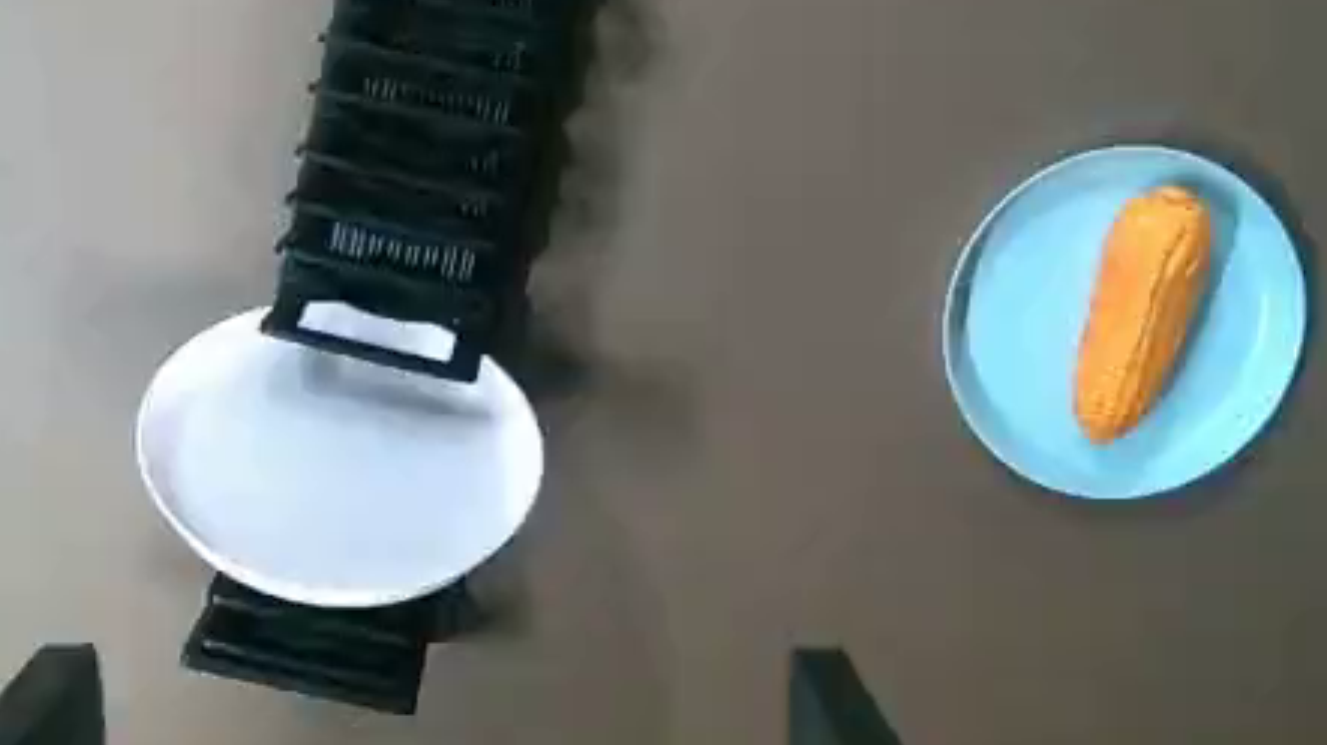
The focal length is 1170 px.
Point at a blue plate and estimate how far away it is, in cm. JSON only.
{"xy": [1025, 277], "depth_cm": 60.6}
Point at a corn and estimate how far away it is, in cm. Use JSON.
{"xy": [1151, 277], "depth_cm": 56.4}
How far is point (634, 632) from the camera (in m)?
0.643
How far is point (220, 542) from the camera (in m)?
0.481
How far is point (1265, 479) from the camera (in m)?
0.621
